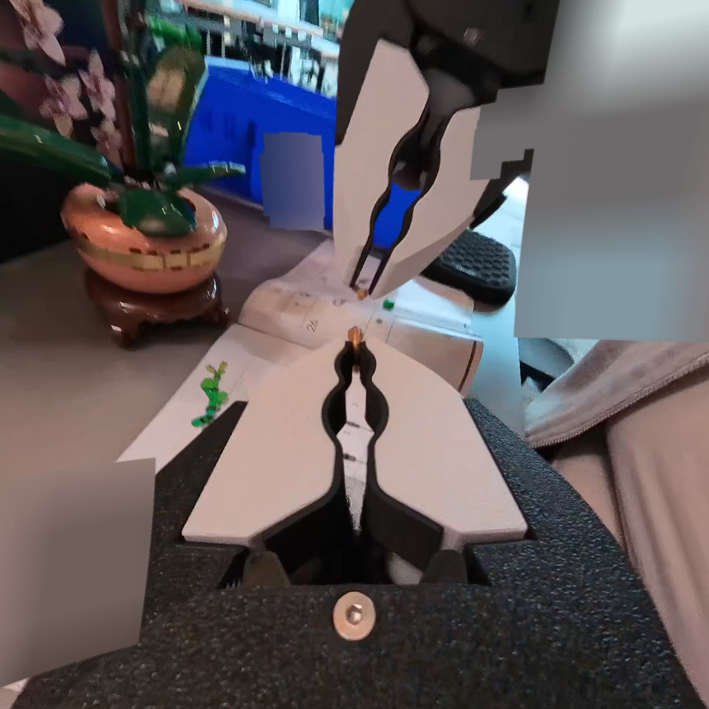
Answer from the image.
how far away is pixel x=214, y=481 from the camera in this shot
Use a full sentence.
In camera coordinates, pixel x=214, y=481 has a depth of 73 mm.
How far does the camera sit from pixel x=142, y=127? Use a full sentence.
From the look of it, pixel x=142, y=127 is 182 mm from the camera.
Please tell me the depth of pixel x=115, y=34 as seen from the camera. Use a full sentence.
From where the picture was taken, pixel x=115, y=34 is about 162 mm away.
Let me know the depth of pixel x=705, y=636. Use a full sentence.
The distance between the lens and pixel x=705, y=636 is 140 mm.
Work out how far pixel x=96, y=72 is from the camera's viewpoint. Use a full sentence.
Pixel x=96, y=72 sits 250 mm from the camera.
